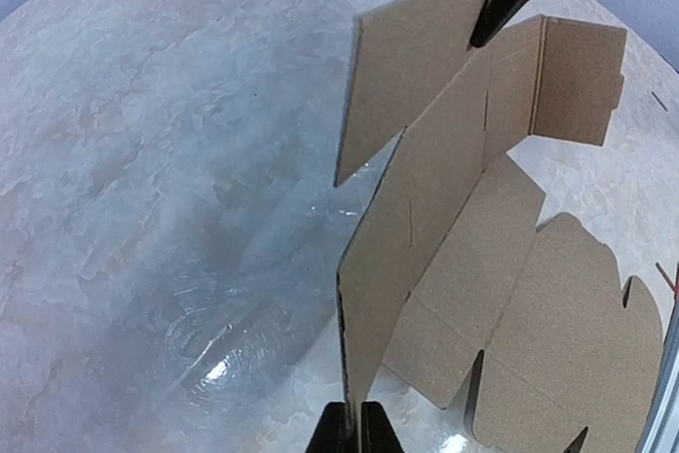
With respect to the gripper, is the cardboard seen at x=450, y=275 located on the left or on the right?

Right.

Find the distance between the cardboard seen at x=450, y=275 and the camera. No need to be exact. Don't use digits.

Twenty-four centimetres.

